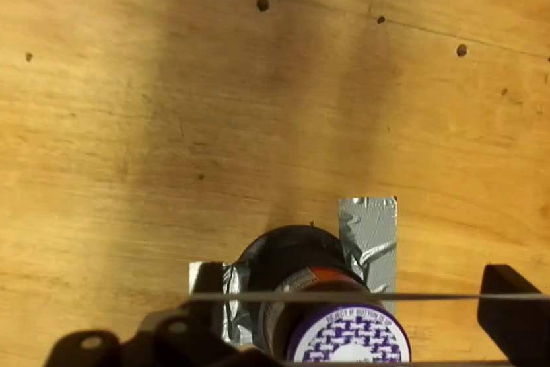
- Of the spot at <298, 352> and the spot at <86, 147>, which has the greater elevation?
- the spot at <298, 352>
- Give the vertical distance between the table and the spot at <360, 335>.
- approximately 13.2 cm
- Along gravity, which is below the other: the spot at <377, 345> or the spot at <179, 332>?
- the spot at <377, 345>
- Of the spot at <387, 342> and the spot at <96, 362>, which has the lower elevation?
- the spot at <387, 342>
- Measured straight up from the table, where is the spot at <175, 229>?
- approximately 0.0 cm
